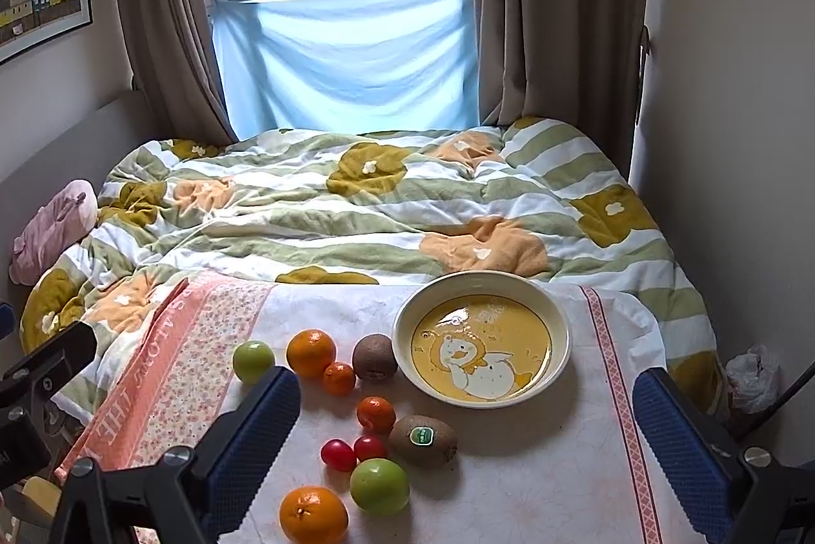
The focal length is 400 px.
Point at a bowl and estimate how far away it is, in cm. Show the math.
Position in the image: (497, 348)
Opposite edges: (392, 339), (570, 339)
Span in the image = 570 − 392 = 178 px
True span ≈ 19.8 cm
Depth = focal length × true span / span in the image = 400 × 19.8 / 178 = 44.5 cm
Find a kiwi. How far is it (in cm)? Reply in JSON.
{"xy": [426, 442], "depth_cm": 32.6}
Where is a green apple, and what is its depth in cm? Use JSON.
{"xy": [379, 488], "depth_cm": 28.1}
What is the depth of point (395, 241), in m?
0.90
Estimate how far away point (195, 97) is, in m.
1.27
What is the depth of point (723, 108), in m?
0.83
